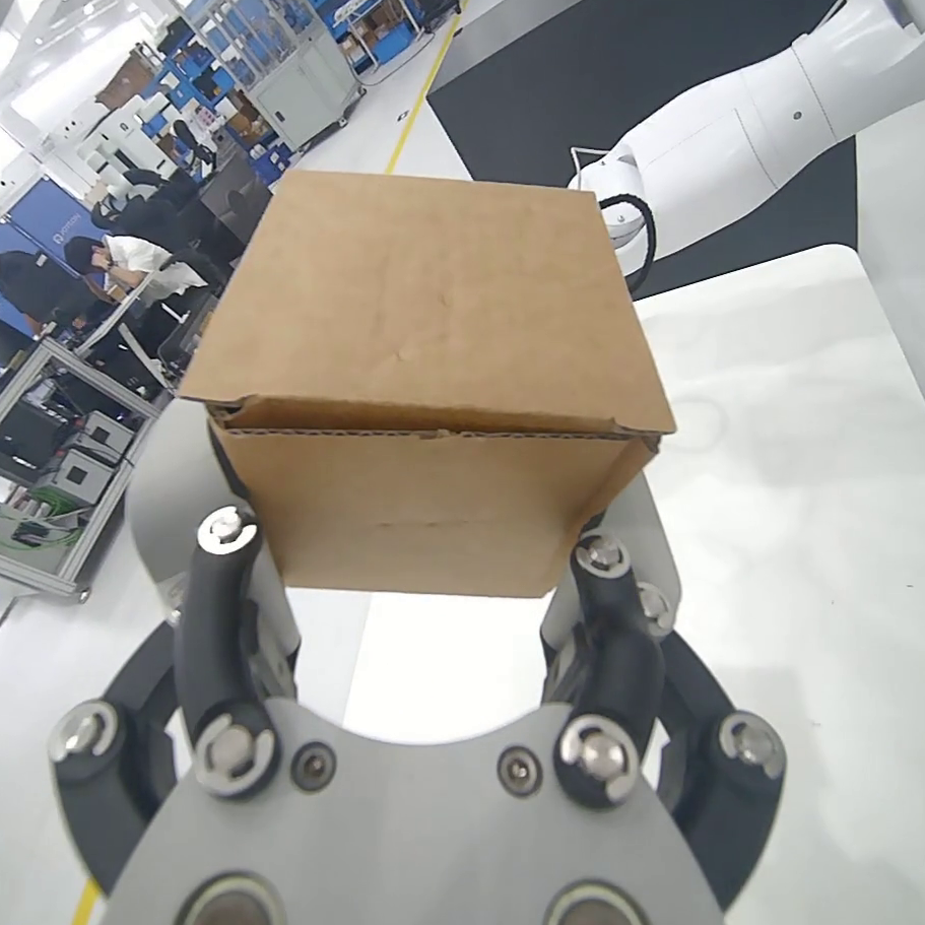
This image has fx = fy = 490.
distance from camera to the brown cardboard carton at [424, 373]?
83 mm
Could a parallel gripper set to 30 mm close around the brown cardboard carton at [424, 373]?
no
